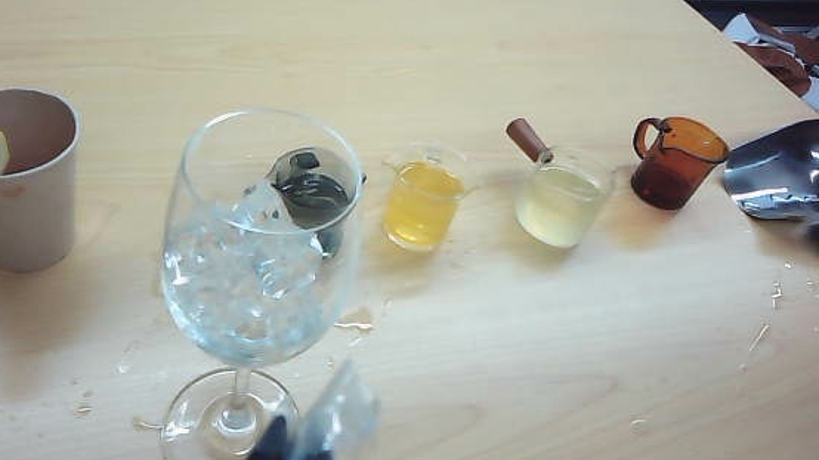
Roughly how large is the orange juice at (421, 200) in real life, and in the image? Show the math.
True span ≈ 6.5 cm
Edges: (401, 246), (438, 165)
Span in the image = √((438 - 401)² + (246 - 165)²) = 89 px
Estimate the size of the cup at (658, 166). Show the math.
True span ≈ 7.9 cm
Edges: (636, 191), (699, 123)
Span in the image = √((699 - 636)² + (191 - 123)²) = 93 px
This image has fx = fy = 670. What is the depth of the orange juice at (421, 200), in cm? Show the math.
Distance from the camera = focal length × true span / span in the image = 670 × 6.5 / 89 = 48.9 cm
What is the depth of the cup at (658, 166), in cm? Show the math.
Distance from the camera = focal length × true span / span in the image = 670 × 7.9 / 93 = 56.9 cm
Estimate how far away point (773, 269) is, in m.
0.558
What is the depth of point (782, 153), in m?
0.645
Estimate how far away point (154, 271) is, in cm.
43.7
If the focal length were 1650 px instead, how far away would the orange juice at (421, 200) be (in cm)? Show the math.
Distance from the camera = focal length × true span / span in the image = 1650 × 6.5 / 89 = 120.5 cm
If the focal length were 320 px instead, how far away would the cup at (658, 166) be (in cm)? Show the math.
Distance from the camera = focal length × true span / span in the image = 320 × 7.9 / 93 = 27.2 cm
